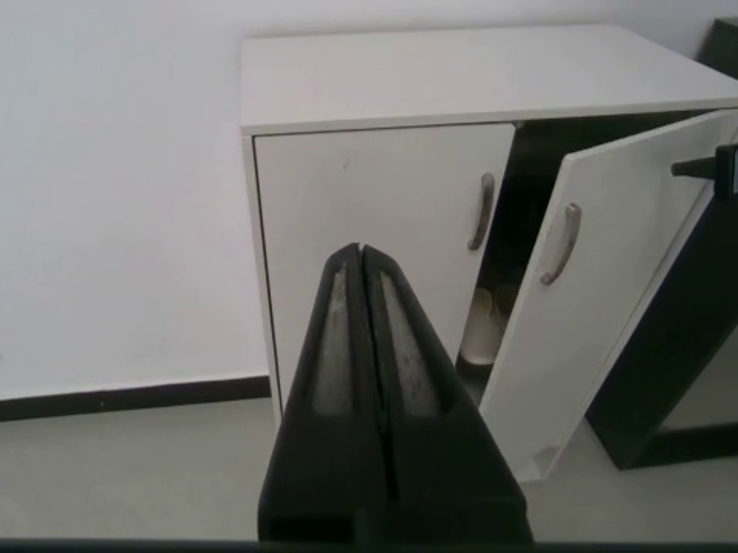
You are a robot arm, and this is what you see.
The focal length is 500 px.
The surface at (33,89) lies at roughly 71.4 cm from the camera.
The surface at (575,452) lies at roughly 124.1 cm from the camera.
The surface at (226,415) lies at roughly 122.8 cm from the camera.
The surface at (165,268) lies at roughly 96.7 cm from the camera.
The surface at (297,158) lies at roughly 51.8 cm from the camera.
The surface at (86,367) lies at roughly 110.5 cm from the camera.
